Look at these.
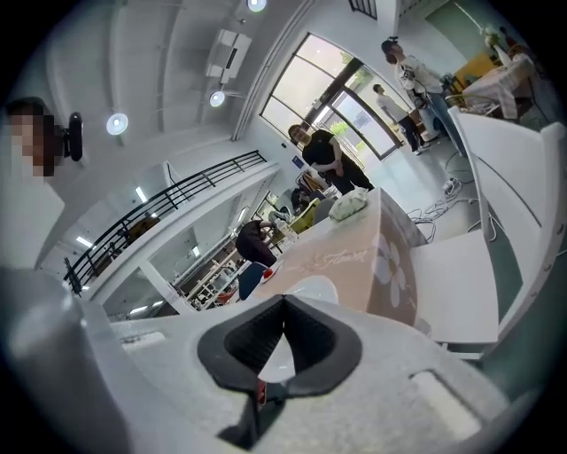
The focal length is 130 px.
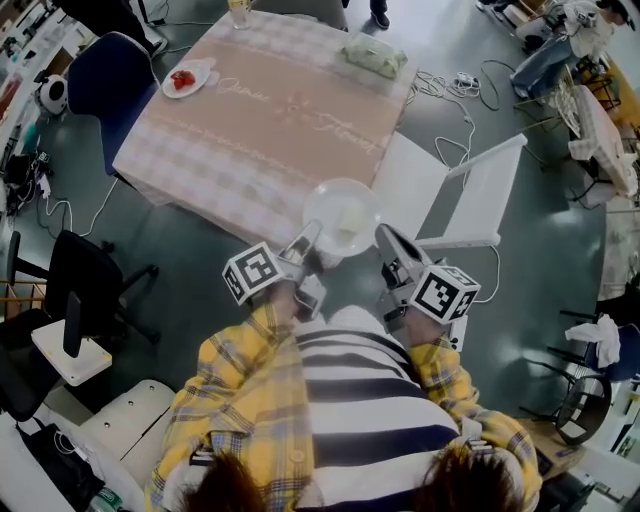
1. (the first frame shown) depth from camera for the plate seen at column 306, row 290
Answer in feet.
1.2 feet.
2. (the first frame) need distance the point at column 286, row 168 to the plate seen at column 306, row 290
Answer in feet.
17.1 feet.
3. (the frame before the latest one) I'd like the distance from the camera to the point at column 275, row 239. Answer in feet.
7.9 feet.
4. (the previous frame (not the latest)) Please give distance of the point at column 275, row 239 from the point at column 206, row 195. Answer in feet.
7.3 feet.
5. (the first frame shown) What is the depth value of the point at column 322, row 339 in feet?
0.2 feet.
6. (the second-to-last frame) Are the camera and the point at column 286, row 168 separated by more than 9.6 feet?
Yes.
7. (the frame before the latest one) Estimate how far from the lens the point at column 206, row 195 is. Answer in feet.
10.2 feet.
